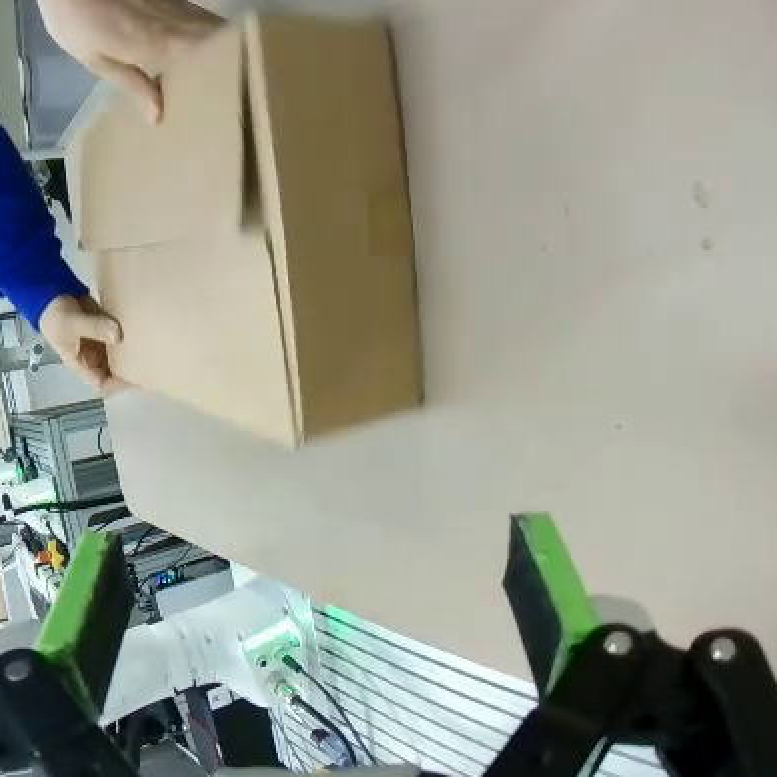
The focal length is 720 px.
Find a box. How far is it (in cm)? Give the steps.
Location: (246, 220)
Opposite edges: (224, 31), (268, 438)
Apparent size = sqrt((268 - 224)^2 + (438 - 31)^2) = 409 px
Actual size ≈ 25.0 cm
Depth = focal length * actual size / apparent size = 720 * 25.0 / 409 = 44.0 cm
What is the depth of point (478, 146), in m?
0.39
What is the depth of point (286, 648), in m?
0.93
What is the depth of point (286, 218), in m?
0.40
